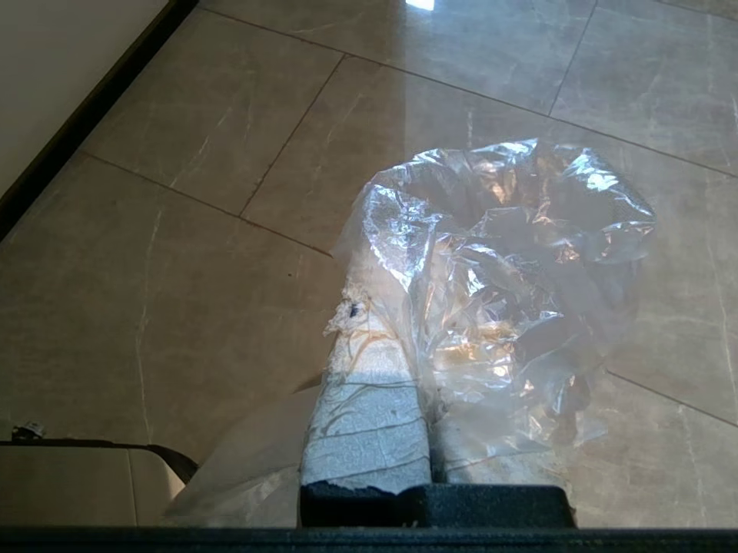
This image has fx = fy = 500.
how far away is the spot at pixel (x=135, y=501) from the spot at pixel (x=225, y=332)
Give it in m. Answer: 0.363
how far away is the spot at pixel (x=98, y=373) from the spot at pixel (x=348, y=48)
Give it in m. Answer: 0.753
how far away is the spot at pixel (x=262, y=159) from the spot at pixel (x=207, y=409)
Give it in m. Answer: 0.444
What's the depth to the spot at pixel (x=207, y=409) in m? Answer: 0.710
